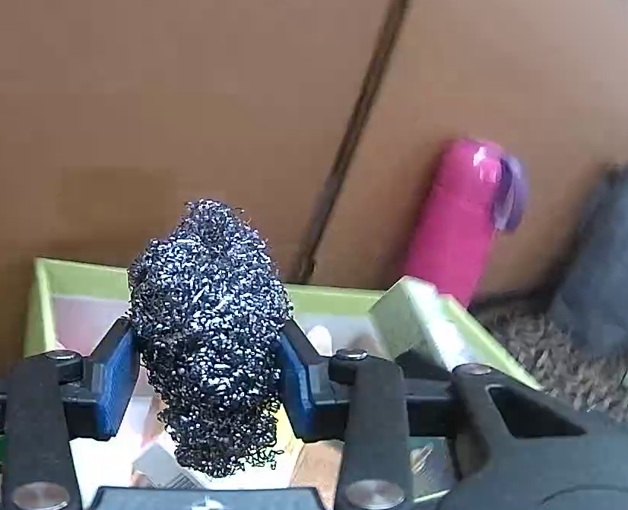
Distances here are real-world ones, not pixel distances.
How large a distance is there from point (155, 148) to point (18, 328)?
0.124 m

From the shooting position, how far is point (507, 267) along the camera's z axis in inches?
26.78

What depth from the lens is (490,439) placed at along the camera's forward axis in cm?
7.6

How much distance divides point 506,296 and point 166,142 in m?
0.580

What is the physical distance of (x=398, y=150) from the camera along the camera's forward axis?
409 mm

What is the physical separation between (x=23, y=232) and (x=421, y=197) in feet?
1.023

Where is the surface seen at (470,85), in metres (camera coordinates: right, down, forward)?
(0.129, -0.131, 0.431)

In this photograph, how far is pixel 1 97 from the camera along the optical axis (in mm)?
210

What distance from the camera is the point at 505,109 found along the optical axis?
0.487m

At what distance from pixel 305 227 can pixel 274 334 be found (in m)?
0.266

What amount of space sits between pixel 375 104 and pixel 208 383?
286 mm

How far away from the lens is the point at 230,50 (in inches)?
10.96

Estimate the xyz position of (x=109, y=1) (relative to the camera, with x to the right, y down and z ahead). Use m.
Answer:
(-0.088, -0.112, 0.221)

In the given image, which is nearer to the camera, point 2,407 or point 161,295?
point 2,407

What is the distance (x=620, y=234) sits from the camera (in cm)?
71.5

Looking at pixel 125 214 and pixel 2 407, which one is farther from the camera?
pixel 125 214

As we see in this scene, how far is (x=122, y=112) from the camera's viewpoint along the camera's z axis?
0.255 metres

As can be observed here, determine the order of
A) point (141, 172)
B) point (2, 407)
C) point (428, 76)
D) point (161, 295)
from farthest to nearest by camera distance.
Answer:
point (428, 76)
point (141, 172)
point (161, 295)
point (2, 407)

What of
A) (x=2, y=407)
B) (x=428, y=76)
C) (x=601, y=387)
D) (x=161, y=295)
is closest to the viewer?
(x=2, y=407)

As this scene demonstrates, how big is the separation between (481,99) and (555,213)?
306 millimetres

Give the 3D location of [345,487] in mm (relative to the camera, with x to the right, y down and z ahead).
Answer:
(5, 29, 67)

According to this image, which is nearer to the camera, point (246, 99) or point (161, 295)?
point (161, 295)

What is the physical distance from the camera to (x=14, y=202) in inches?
9.41
